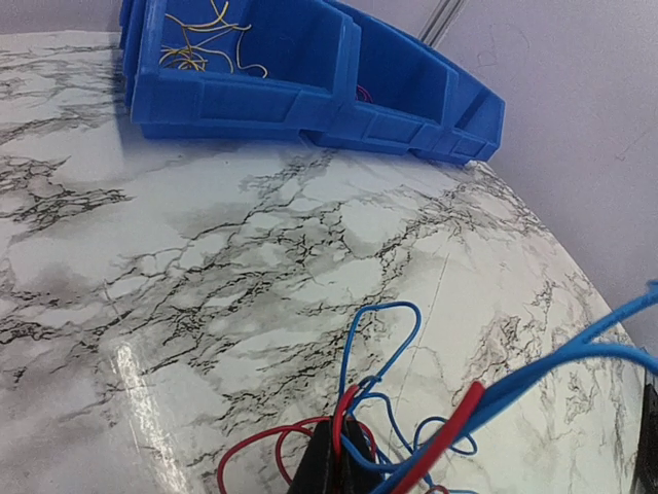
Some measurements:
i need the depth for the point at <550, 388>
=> 22.7 centimetres
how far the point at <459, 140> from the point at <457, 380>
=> 29.1 centimetres
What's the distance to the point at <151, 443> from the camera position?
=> 10.3 centimetres
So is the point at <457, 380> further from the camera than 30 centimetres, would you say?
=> no
